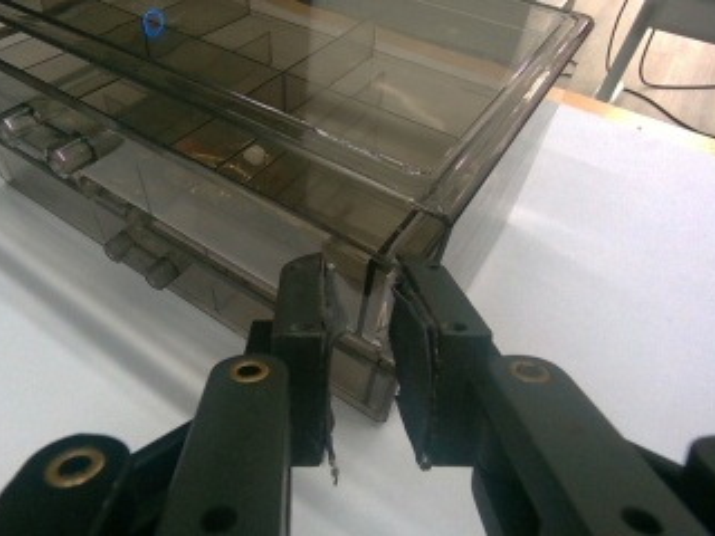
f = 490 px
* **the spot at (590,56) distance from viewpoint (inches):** 70
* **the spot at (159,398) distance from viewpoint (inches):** 7
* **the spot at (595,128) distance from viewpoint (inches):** 13
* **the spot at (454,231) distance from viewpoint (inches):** 4
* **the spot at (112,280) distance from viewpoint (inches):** 8
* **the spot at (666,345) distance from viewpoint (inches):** 8
